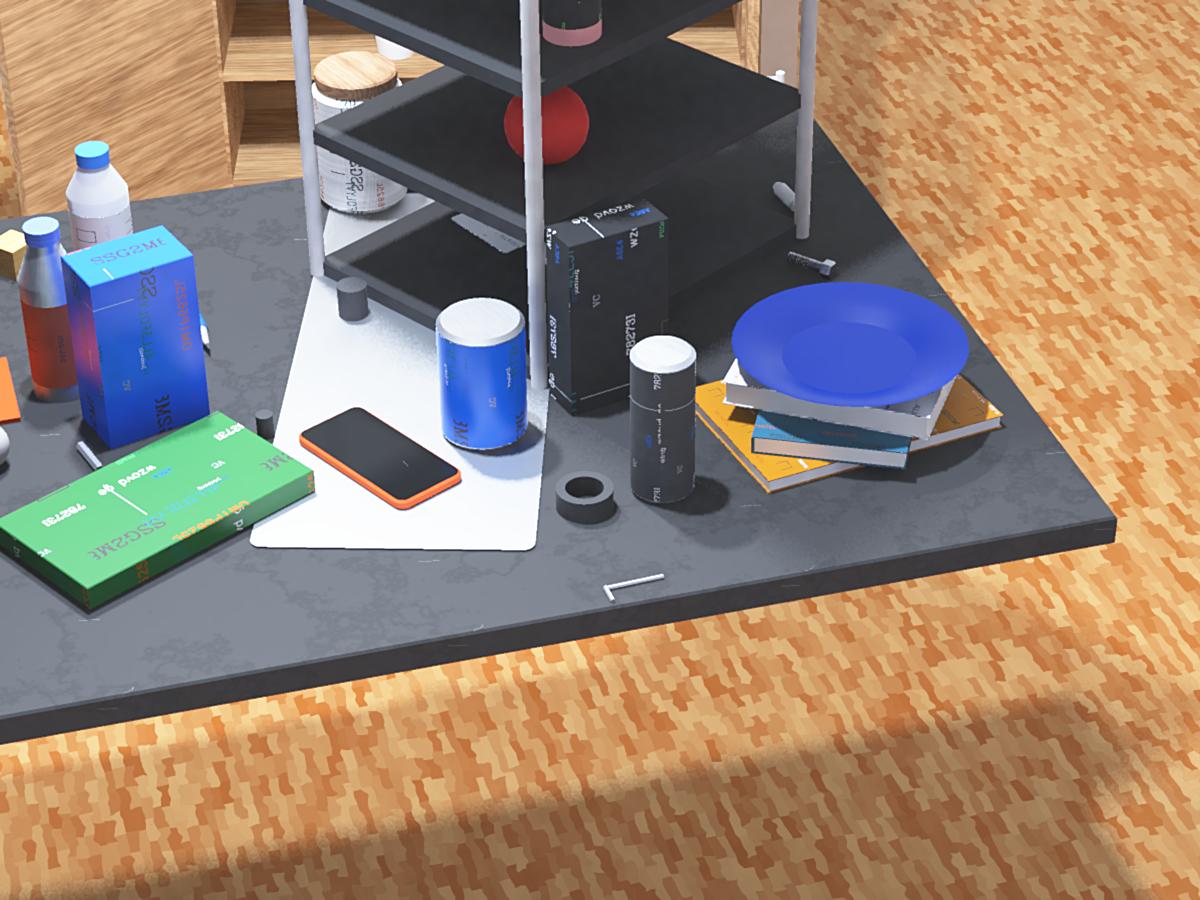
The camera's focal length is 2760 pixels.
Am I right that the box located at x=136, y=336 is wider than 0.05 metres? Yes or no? yes
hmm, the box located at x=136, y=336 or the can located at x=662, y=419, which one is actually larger the box
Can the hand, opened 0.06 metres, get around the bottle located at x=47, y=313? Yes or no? yes
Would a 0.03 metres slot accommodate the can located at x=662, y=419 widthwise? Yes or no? no
